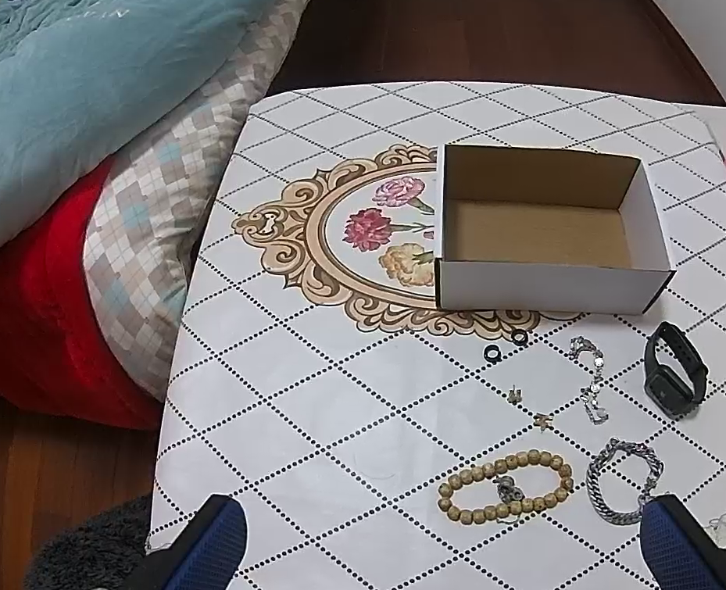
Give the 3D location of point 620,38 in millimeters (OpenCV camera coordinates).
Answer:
(835, -931, 1319)

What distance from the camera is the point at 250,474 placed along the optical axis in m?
0.34

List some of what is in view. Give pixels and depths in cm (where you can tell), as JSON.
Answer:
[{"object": "open cardboard box", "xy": [551, 289], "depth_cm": 34.1}, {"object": "table", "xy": [297, 422], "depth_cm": 35.9}, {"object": "wooden bead bracelet", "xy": [504, 488]}, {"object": "black watch band", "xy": [674, 373]}, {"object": "chunky silver link bracelet", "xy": [625, 482]}, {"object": "thin silver chain", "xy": [590, 375]}]

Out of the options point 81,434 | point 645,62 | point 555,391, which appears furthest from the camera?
point 645,62

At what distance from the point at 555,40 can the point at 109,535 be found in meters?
1.65

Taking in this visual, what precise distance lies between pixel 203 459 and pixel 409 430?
0.17 meters

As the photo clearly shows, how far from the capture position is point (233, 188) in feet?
1.62

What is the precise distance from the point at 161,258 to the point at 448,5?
4.938 ft

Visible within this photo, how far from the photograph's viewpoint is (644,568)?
259mm

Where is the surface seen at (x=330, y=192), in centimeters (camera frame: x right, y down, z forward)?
(-3.3, -10.2, 47.1)

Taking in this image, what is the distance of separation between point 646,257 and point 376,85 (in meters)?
0.38

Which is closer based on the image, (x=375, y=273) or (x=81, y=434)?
(x=375, y=273)

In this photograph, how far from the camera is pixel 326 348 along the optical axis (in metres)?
0.39

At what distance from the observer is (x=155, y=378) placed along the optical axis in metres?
0.50

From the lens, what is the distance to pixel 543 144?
1.537 ft

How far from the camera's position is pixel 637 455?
0.30 meters

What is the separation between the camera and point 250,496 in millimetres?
334

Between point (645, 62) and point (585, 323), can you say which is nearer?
point (585, 323)
